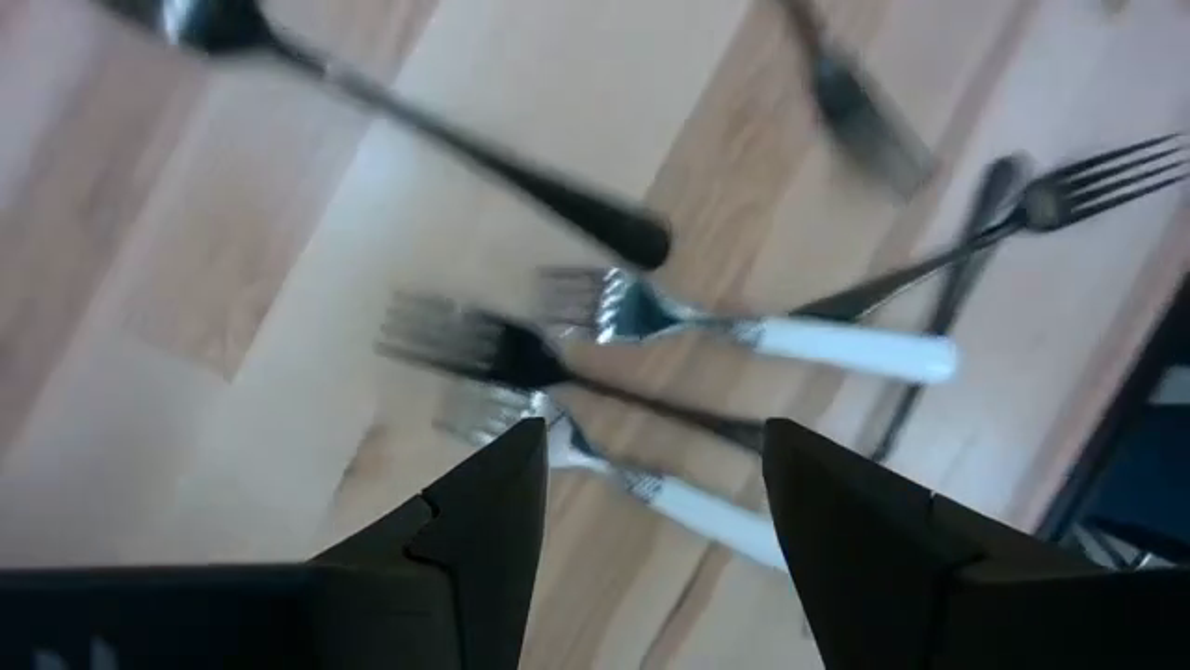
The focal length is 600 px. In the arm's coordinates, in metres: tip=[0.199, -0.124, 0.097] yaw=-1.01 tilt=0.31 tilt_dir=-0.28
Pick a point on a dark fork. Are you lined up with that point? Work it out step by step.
Dark fork: at (556, 373)
Going straight down, the gripper lands at: (563, 356)
Offset right in the picture: about -0.002 m
Offset up in the picture: about -0.006 m
Picture right, in the arm's axes = (cos(yaw), sin(yaw)) = (cos(-1.01), sin(-1.01)) = (0.532, -0.847)
Picture up, in the arm's axes = (-sin(yaw), cos(yaw)) = (0.847, 0.532)
Move = offset right * picture right + offset up * picture up = -0.002 * (0.532, -0.847) + (-0.006) * (0.847, 0.532) = (-0.006, -0.001) m
New position = tip + move = (0.199, -0.124) + (-0.006, -0.001) = (0.193, -0.125) m
Length of the move = sqrt((-0.006)^2 + (-0.001)^2) = 0.006 m
Lined up (within 0.02 m)? 0.006 < 0.02, so yes
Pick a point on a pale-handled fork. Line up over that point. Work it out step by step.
Pale-handled fork: at (763, 339)
Going straight down, the gripper lands at: (563, 356)
Offset right in the picture: about 0.071 m
Offset up in the picture: about 0.004 m
Picture right, in the arm's axes = (cos(yaw), sin(yaw)) = (cos(-1.01), sin(-1.01)) = (0.532, -0.847)
Picture up, in the arm's axes = (-sin(yaw), cos(yaw)) = (0.847, 0.532)
Move = offset right * picture right + offset up * picture up = 0.071 * (0.532, -0.847) + 0.004 * (0.847, 0.532) = (0.041, -0.058) m
New position = tip + move = (0.199, -0.124) + (0.041, -0.058) = (0.240, -0.182) m
Length of the move = sqrt(0.041^2 + (-0.058)^2) = 0.071 m
Lined up to begin with (within 0.02 m)? 0.071 >= 0.02, so no
